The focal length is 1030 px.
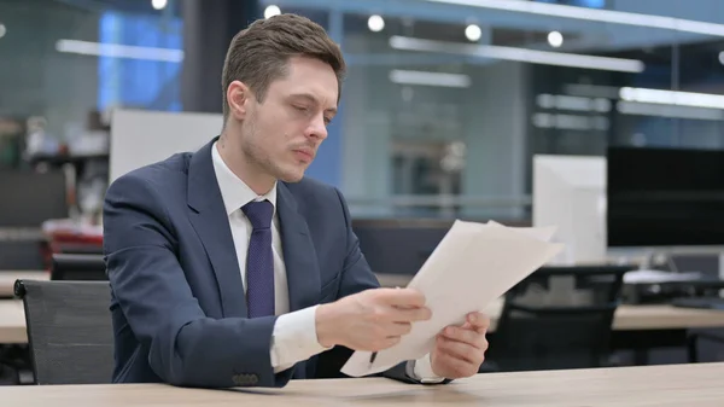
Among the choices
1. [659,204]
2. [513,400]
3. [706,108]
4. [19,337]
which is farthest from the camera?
[706,108]

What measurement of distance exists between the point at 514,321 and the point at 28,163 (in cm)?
651

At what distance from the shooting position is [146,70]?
9.29 meters

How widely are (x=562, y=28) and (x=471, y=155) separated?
1405 millimetres

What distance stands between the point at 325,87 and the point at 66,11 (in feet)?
26.6

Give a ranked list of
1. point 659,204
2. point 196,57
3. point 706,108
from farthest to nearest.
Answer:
point 706,108 → point 196,57 → point 659,204

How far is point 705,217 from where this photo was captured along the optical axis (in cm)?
420

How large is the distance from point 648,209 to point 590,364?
0.92 m

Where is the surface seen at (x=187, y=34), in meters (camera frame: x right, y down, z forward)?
(-1.14, -1.11, 6.75)

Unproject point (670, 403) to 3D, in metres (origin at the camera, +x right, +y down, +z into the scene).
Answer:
(0.47, 0.30, 1.56)

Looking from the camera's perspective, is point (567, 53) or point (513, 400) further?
point (567, 53)

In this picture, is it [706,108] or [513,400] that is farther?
[706,108]

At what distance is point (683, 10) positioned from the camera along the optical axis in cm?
903

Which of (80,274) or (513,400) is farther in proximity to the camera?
(80,274)

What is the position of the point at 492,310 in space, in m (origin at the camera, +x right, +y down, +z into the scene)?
(0.44, 0.36, 3.50)

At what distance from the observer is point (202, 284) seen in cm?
173

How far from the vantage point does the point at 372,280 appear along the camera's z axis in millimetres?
2039

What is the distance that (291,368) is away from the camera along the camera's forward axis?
1658 mm

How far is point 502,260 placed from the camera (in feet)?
4.80

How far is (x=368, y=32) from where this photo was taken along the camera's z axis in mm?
8828

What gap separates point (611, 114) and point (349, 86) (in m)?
2.47

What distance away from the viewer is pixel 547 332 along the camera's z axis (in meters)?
3.38

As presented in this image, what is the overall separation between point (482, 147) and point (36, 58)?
408 centimetres
